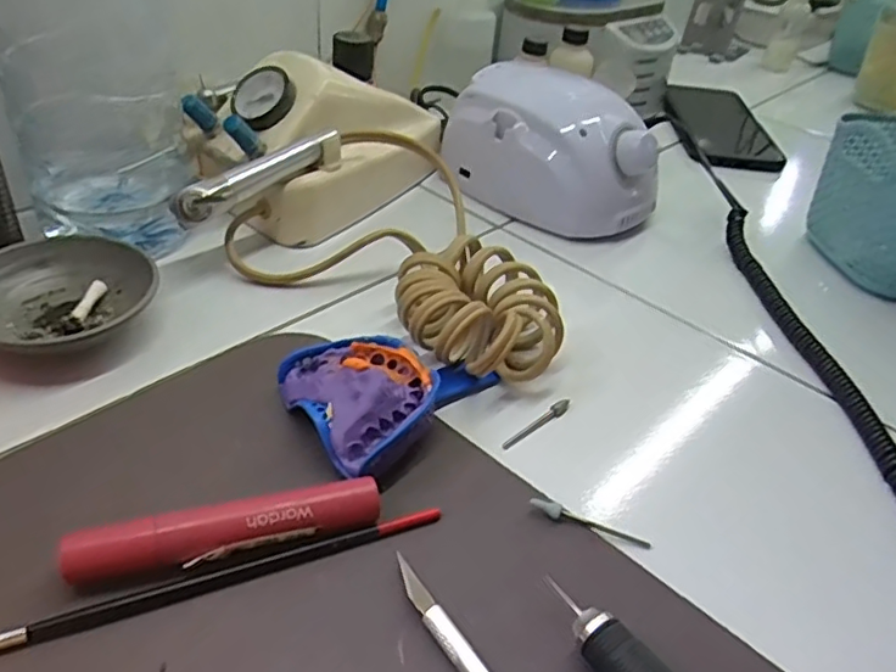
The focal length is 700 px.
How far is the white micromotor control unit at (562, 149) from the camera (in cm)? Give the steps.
Endpoints: (440, 149), (659, 149)
Actual size ≈ 15.5 cm
Size in pixels = 659 - 440 = 219 px
Depth = focal length × actual size / size in pixels = 700 × 15.5 / 219 = 49.5 cm
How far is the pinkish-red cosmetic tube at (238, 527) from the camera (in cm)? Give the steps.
Endpoints: (57, 562), (380, 496)
Actual size ≈ 11.7 cm
Size in pixels = √((380 - 57)² + (562 - 496)²) = 330 px
Depth = focal length × actual size / size in pixels = 700 × 11.7 / 330 = 24.8 cm
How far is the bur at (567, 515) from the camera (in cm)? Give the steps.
Endpoints: (530, 499), (649, 549)
Actual size ≈ 5.1 cm
Size in pixels = √((649 - 530)² + (549 - 499)²) = 129 px
Depth = focal length × actual size / size in pixels = 700 × 5.1 / 129 = 27.7 cm
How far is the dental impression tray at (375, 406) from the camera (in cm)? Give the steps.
Endpoints: (335, 468), (462, 366)
Actual size ≈ 7.4 cm
Size in pixels = √((462 - 335)² + (468 - 366)²) = 163 px
Depth = focal length × actual size / size in pixels = 700 × 7.4 / 163 = 31.8 cm
